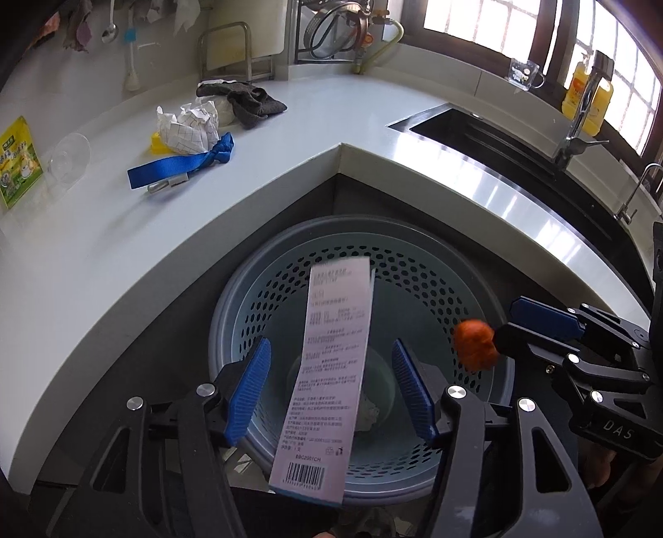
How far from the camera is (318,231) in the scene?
25.5 cm

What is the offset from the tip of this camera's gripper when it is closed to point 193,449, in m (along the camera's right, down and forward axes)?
(-0.036, 0.010, -0.083)

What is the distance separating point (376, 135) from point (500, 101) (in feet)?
1.86

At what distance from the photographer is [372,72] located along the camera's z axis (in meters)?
0.60

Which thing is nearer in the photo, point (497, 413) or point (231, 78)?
point (497, 413)

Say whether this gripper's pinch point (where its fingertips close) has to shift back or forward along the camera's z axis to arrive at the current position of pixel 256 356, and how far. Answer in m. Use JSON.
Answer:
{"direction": "back", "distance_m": 0.030}

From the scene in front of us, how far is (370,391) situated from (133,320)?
324 millimetres

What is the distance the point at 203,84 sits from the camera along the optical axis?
22.2cm

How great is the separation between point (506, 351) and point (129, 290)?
0.715ft

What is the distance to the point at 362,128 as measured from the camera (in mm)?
268

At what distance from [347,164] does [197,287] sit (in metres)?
0.19

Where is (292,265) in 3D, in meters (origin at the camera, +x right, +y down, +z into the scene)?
(-0.041, -0.012, 0.265)

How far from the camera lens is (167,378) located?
18.0 cm

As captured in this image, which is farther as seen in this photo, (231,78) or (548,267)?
(231,78)

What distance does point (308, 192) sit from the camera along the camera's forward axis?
232 mm

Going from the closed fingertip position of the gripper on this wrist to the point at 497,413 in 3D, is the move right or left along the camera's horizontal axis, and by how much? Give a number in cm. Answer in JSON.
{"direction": "right", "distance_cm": 5.9}

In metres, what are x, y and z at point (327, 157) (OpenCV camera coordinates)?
(-0.004, -0.114, 0.224)

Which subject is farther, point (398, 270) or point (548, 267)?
point (398, 270)

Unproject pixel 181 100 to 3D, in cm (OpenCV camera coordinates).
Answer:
(-32.4, -38.1, 37.5)

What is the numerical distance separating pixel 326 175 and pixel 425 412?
0.23m

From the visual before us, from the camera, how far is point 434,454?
166 mm

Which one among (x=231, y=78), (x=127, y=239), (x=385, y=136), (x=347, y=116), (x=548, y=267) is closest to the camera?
(x=127, y=239)

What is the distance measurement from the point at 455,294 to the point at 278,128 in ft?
0.90

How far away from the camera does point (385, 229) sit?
0.27 metres

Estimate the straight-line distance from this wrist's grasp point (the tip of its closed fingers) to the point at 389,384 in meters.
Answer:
0.27

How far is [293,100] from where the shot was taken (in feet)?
1.09

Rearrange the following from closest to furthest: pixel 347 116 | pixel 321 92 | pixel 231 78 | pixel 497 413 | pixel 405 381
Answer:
1. pixel 497 413
2. pixel 405 381
3. pixel 347 116
4. pixel 321 92
5. pixel 231 78
